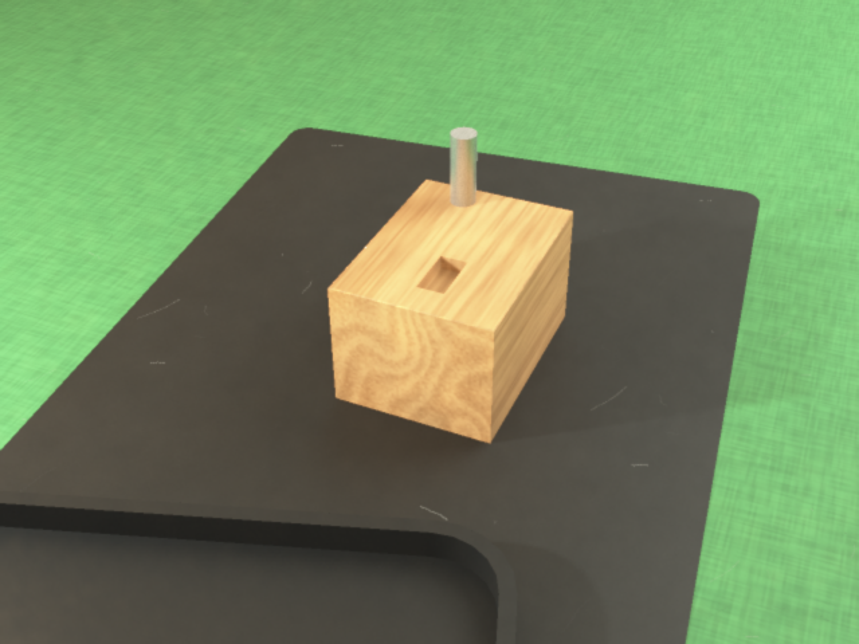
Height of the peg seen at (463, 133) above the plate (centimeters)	3.5
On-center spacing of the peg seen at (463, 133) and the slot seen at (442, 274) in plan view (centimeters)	6.3
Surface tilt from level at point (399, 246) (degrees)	0
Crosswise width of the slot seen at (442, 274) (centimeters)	1.3
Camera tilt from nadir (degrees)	53
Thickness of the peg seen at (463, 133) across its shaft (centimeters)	1.2
